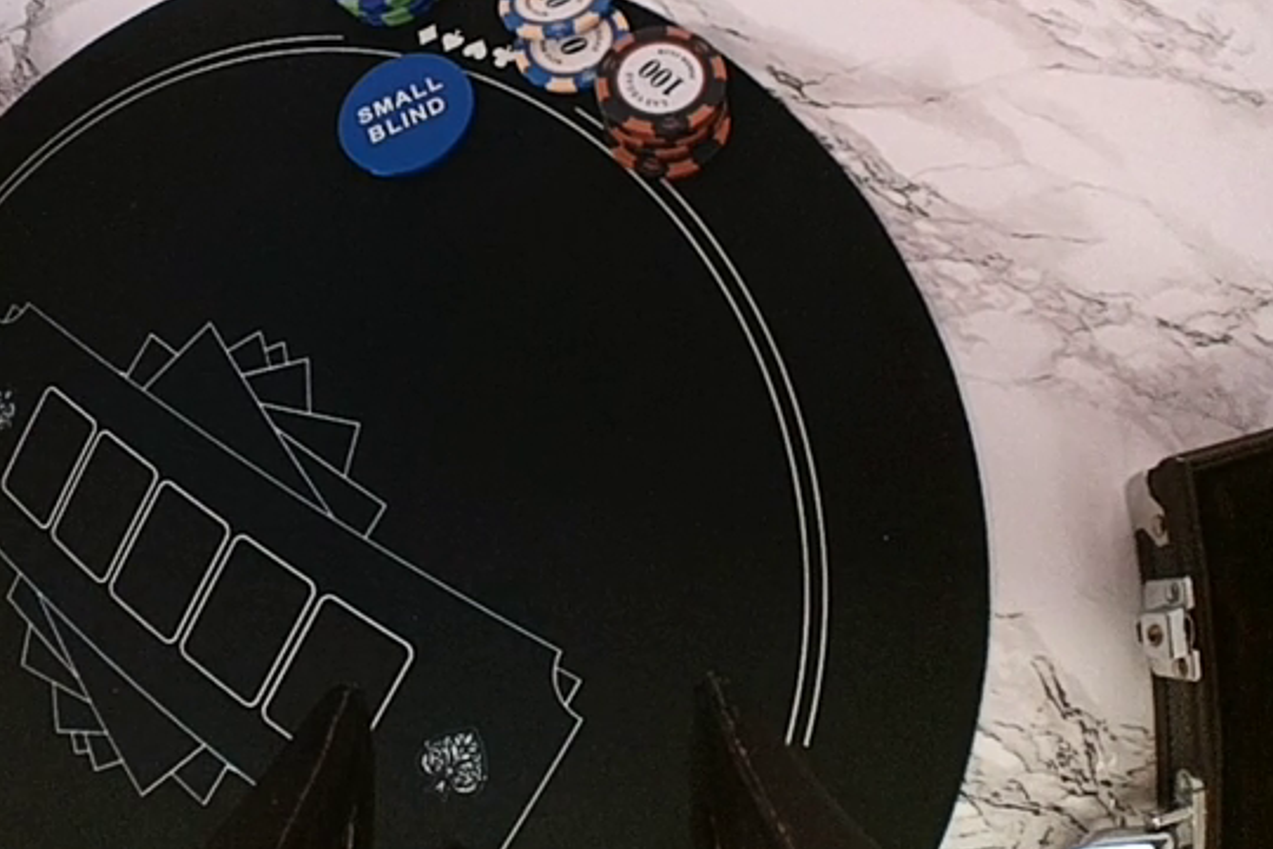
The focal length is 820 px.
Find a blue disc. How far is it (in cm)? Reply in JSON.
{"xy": [404, 119], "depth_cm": 26.9}
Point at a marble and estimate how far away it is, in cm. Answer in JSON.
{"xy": [1031, 29], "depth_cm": 23.5}
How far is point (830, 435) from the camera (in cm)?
20.9
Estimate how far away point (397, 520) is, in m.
0.228
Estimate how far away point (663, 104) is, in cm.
23.3
